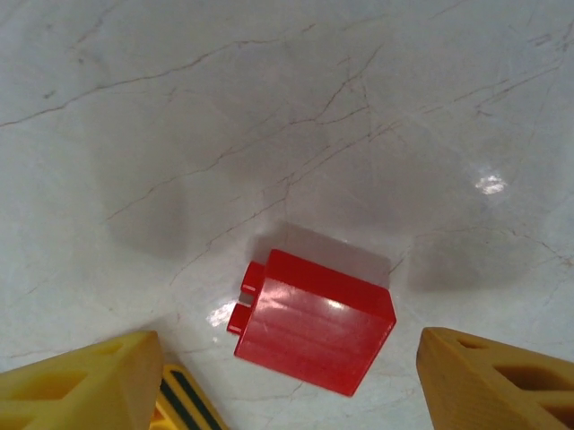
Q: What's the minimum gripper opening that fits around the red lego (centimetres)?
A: 3.8
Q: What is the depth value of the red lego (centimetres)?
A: 9.8
